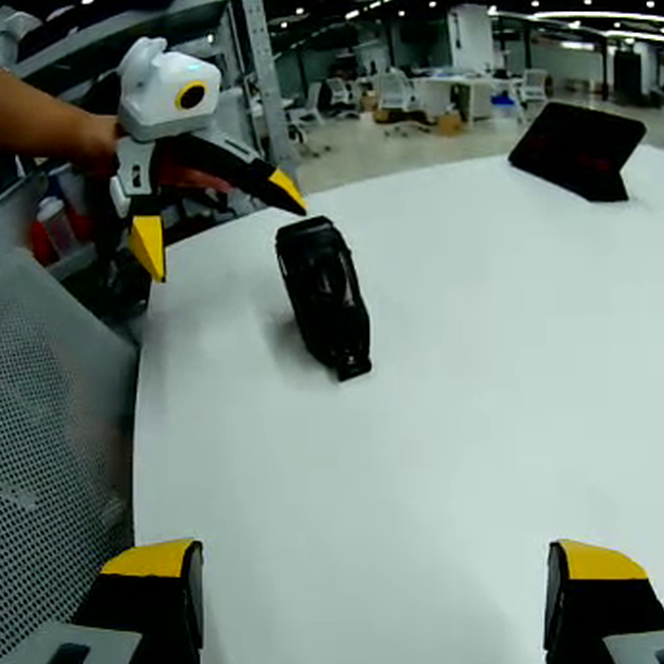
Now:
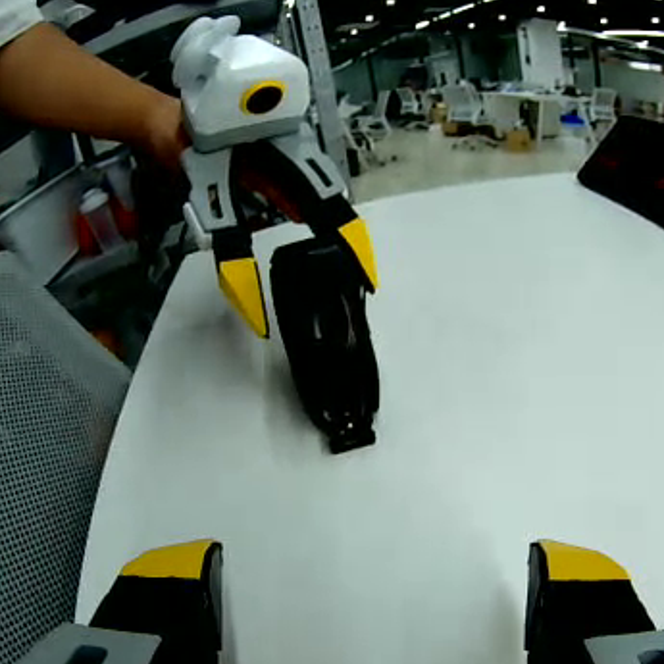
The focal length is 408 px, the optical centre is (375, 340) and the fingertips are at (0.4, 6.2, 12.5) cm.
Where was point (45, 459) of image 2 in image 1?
[79, 430]
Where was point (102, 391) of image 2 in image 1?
[118, 369]
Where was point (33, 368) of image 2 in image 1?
[56, 351]
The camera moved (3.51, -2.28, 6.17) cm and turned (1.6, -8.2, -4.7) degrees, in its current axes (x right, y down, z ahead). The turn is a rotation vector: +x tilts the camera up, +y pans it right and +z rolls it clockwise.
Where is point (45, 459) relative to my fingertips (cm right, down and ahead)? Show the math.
Same point in image 1: (79, 430)
Lens distortion: too large to triangulate
Estimated depth: about 19.2 cm
Right of the camera: about -21.4 cm
Down from the camera: about 7.7 cm
Offset = (right, down, depth) - fingertips = (-21.4, 7.7, 19.2) - (0.4, 6.2, 12.5) = (-21.8, 1.5, 6.7) cm
Between the fingers? no
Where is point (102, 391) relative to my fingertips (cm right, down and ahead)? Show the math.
Same point in image 1: (118, 369)
Lens distortion: too large to triangulate
Estimated depth: about 27.0 cm
Right of the camera: about -21.6 cm
Down from the camera: about 4.0 cm
Offset = (right, down, depth) - fingertips = (-21.6, 4.0, 27.0) - (0.4, 6.2, 12.5) = (-22.0, -2.2, 14.5) cm
Between the fingers? no
